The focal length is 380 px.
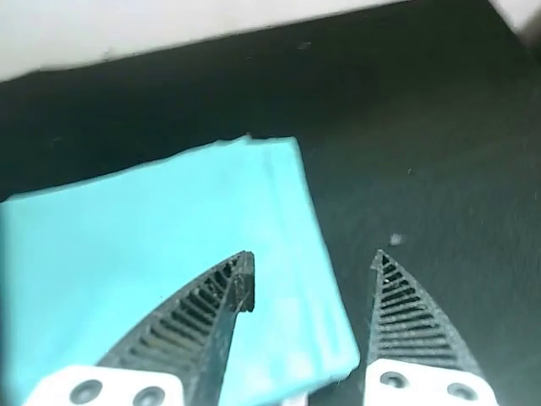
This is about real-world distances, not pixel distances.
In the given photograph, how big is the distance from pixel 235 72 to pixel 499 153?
20.3cm

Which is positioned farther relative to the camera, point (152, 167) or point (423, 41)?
point (423, 41)

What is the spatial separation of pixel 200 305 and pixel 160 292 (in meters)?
0.12

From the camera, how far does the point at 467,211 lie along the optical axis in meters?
0.26

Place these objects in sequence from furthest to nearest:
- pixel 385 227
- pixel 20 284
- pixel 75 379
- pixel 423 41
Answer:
pixel 423 41
pixel 385 227
pixel 20 284
pixel 75 379

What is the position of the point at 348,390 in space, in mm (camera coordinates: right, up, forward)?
(47, -110, 220)

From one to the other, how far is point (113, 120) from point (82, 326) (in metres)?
0.14

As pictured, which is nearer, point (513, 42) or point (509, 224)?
point (509, 224)

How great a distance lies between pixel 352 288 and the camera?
0.24m

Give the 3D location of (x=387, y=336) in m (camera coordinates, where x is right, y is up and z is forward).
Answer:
(0.028, -0.032, 0.090)

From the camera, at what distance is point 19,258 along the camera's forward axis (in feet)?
0.70

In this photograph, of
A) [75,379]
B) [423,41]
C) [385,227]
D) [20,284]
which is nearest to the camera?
[75,379]

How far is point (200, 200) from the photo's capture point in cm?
23.2

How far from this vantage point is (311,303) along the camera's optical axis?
0.706ft

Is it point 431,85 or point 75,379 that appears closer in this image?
point 75,379

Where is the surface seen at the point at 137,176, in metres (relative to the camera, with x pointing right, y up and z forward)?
(-0.078, 0.013, 0.233)

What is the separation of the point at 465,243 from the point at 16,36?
0.33 meters

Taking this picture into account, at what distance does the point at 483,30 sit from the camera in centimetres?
32.3

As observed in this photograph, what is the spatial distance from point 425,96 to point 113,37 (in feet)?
0.79

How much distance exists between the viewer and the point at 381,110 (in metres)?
0.29

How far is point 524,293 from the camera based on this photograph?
242 millimetres

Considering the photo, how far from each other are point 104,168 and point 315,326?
170 mm

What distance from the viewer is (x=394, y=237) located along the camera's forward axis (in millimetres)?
252
